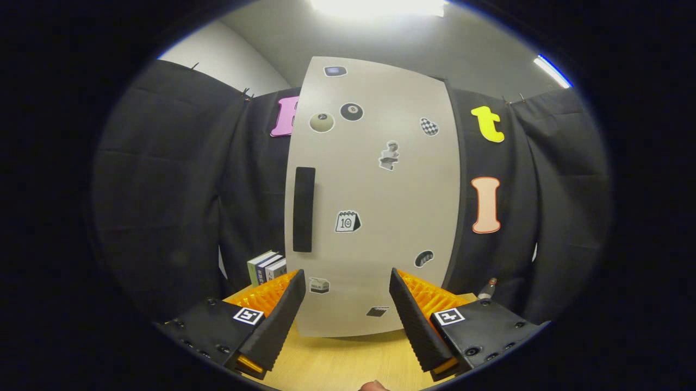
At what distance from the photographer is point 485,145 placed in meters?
0.713

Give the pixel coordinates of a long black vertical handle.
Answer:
[303,209]

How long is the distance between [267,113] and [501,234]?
155.2 cm

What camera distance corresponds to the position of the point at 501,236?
67.0cm

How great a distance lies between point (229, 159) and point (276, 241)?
0.641 m

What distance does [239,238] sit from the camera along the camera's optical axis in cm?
86.2

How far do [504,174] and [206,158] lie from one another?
164.6 centimetres

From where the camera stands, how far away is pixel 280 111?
889 mm

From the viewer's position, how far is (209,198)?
0.777 m

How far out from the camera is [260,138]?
2.873 ft

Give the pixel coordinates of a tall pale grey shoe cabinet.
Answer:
(381,217)

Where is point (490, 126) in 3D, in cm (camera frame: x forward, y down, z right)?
(69.9, -50.4, 78.8)

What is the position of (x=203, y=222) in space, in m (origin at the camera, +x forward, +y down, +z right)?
(0.717, 0.124, -0.822)

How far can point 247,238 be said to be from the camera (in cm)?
86.2

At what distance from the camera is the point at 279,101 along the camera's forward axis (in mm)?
895

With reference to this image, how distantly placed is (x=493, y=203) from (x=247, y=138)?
1442 mm

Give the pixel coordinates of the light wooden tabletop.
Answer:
[343,364]
